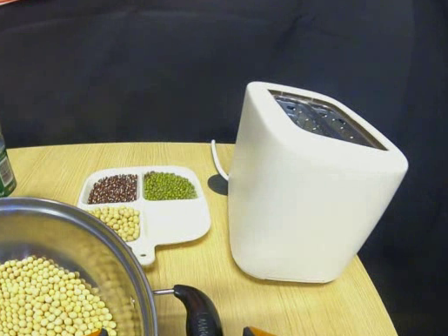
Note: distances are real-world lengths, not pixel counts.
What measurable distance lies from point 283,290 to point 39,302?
21.8cm

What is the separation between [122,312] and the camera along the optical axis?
6.58 inches

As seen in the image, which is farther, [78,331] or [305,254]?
[305,254]

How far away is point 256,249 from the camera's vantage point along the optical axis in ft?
0.753

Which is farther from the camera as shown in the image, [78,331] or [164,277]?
[164,277]

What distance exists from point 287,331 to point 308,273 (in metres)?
0.063

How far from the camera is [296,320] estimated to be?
0.213 m

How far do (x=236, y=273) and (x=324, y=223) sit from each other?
102mm

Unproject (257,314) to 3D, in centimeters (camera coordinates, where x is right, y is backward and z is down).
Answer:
(3.4, -21.4, 13.6)

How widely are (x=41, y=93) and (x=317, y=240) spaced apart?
550 millimetres

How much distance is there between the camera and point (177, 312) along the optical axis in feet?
0.665

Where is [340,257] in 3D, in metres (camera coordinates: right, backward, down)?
(0.108, -0.231, 0.082)

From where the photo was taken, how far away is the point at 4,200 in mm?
192

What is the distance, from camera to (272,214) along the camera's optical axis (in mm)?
210

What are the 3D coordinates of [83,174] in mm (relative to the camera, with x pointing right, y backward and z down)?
(-193, -367, 3)

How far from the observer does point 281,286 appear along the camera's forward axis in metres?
0.246

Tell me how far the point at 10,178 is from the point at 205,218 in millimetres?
212

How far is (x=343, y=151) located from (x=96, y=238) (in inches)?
7.31

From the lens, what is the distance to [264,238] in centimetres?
22.2

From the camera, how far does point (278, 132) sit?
189 mm
